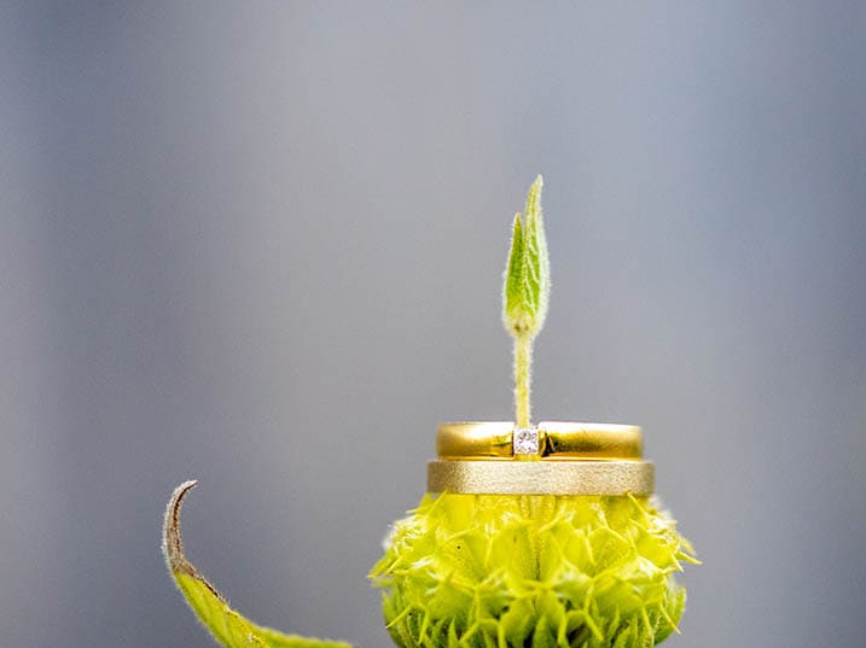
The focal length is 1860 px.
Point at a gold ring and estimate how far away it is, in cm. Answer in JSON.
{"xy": [539, 476], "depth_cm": 18.1}
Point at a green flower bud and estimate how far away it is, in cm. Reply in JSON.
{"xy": [530, 590], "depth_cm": 17.8}
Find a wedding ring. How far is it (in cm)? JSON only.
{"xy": [539, 459], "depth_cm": 18.4}
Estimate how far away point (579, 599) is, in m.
0.18
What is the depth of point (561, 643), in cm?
17.7
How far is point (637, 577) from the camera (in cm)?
18.0
